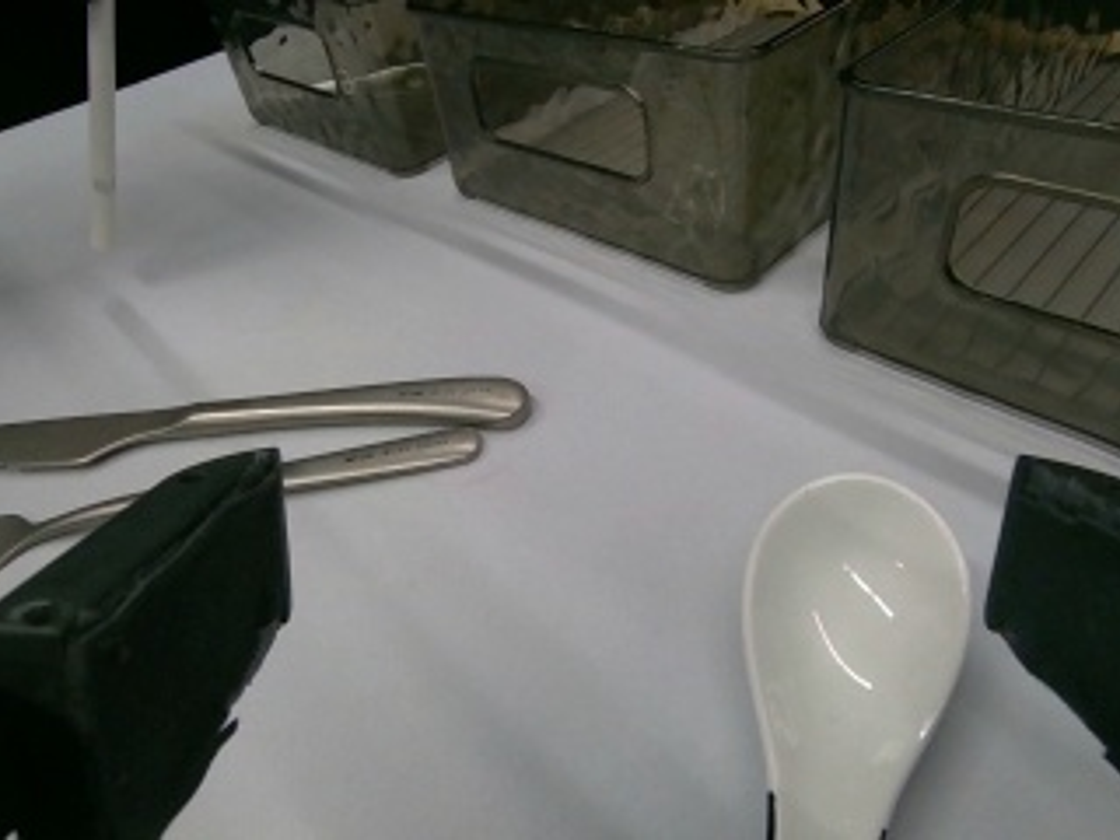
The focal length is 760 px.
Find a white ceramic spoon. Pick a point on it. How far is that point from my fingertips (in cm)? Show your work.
Where the fingertips would meet: at (619, 464), depth ~ 11.2 cm
White ceramic spoon: at (855, 575), depth ~ 15.3 cm
Ahead = object depth - fingertip depth = 15.3 - 11.2 = 4.1 cm
Right of the fingertips ~ 5.1 cm
Down from the fingertips ~ 2.5 cm
Distance = sqrt(ahead**2 + right**2 + down**2) = sqrt(4.1**2 + 5.1**2 + 2.5**2) = 7.0 cm
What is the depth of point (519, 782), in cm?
14.7
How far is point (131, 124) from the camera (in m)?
0.464
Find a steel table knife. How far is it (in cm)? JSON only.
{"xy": [481, 400], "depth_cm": 22.3}
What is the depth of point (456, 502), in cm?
20.2
